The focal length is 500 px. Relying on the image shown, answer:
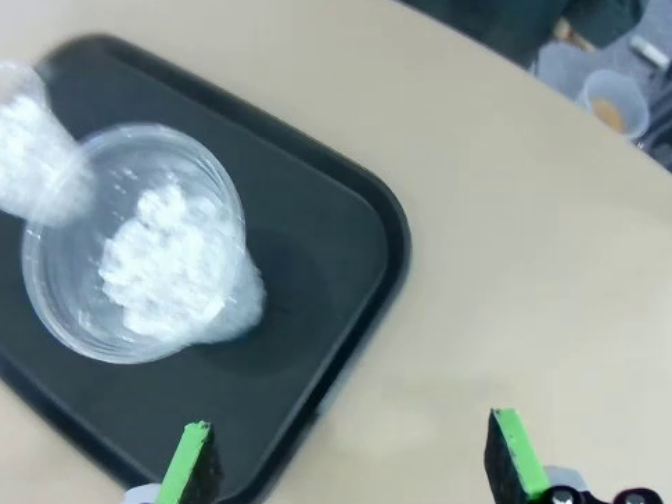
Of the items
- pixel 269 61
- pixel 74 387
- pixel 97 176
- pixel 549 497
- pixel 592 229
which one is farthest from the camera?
pixel 269 61

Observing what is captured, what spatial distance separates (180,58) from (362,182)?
179 mm

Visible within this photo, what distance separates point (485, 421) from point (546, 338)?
2.75 inches

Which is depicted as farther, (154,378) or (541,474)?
(154,378)

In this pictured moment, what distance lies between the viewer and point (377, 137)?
0.34 m

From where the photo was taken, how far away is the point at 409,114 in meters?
0.35

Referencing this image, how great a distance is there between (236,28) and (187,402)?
28.6cm

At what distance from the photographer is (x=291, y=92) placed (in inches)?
13.78

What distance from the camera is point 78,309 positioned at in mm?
178

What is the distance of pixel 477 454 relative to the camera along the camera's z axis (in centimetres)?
29.4

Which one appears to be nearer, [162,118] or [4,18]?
[162,118]

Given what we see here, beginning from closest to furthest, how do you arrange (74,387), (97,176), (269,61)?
(97,176)
(74,387)
(269,61)

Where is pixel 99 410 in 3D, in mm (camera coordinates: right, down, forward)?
(-161, 107, 297)

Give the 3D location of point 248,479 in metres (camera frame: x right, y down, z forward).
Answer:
(-0.055, 0.145, 0.288)

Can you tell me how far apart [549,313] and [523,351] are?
0.106 feet

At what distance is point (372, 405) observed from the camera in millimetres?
302

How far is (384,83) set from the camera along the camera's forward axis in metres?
0.35

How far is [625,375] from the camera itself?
11.97 inches

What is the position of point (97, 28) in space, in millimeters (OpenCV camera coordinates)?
(-205, -199, 366)

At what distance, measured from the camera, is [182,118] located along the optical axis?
34.4 centimetres

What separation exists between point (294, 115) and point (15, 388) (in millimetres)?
281

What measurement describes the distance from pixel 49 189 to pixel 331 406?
0.689 ft

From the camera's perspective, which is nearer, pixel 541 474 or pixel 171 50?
pixel 541 474
